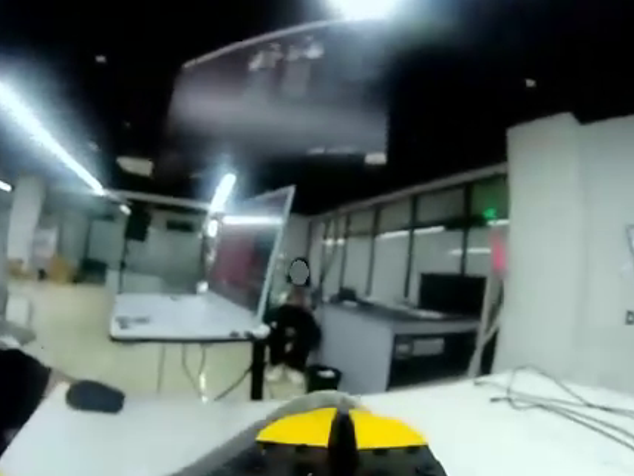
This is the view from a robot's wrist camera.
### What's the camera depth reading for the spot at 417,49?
6.8 ft

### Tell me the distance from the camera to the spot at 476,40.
5.8 ft

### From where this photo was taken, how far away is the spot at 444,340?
7.1 ft

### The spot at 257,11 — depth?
6.0 ft

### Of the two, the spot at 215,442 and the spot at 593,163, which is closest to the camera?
The spot at 215,442

